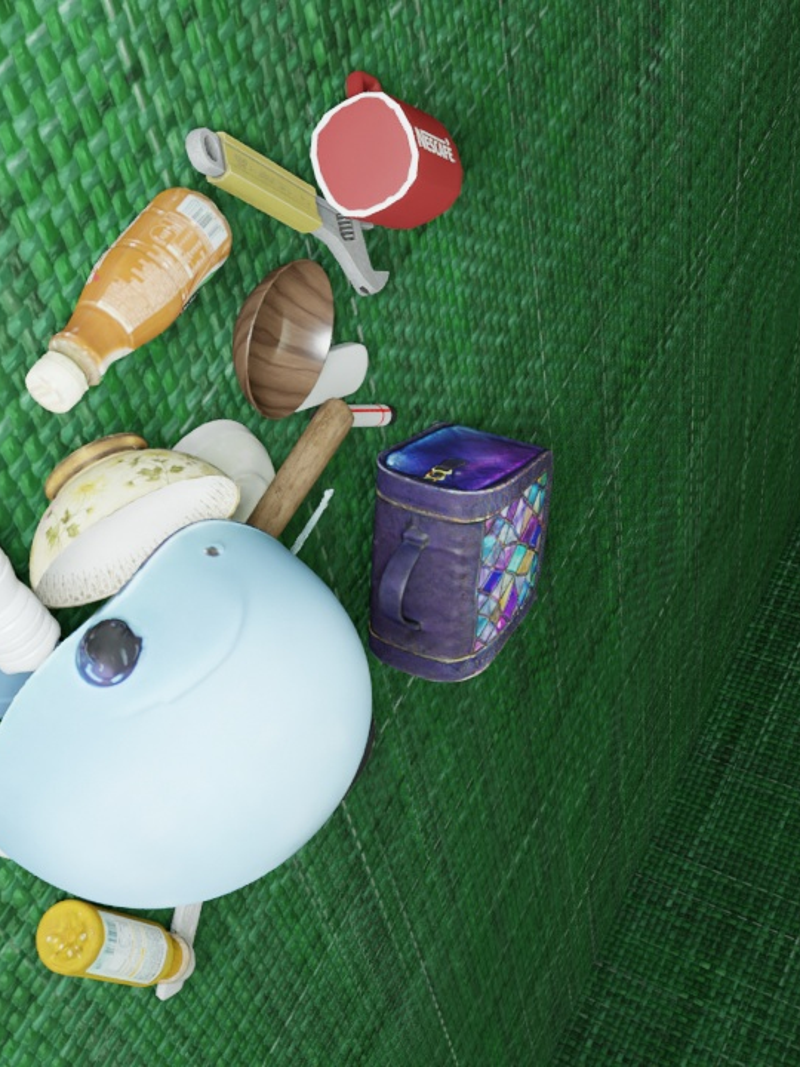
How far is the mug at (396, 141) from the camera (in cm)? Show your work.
Edge pixels: (320, 120), (450, 207)
Real size ~ 11.7 cm
Size in the image = sqrt((450 - 320)**2 + (207 - 120)**2) = 156 px
Focal length ~ 1360 px
Depth = focal length * real size / size in the image = 1360 * 11.7 / 156 = 102.0 cm
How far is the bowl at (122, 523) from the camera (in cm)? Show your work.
Edge pixels: (32, 588), (215, 466)
Real size ~ 13.8 cm
Size in the image = sqrt((215 - 32)**2 + (588 - 466)**2) = 220 px
Depth = focal length * real size / size in the image = 1360 * 13.8 / 220 = 85.3 cm
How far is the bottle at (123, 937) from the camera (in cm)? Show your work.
Edge pixels: (36, 932), (191, 957)
Real size ~ 12.3 cm
Size in the image = sqrt((191 - 36)**2 + (957 - 932)**2) = 157 px
Depth = focal length * real size / size in the image = 1360 * 12.3 / 157 = 106.5 cm
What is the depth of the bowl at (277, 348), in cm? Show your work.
Edge pixels: (315, 262), (260, 415)
Real size ~ 12.0 cm
Size in the image = sqrt((315 - 260)**2 + (415 - 262)**2) = 163 px
Depth = focal length * real size / size in the image = 1360 * 12.0 / 163 = 100.1 cm
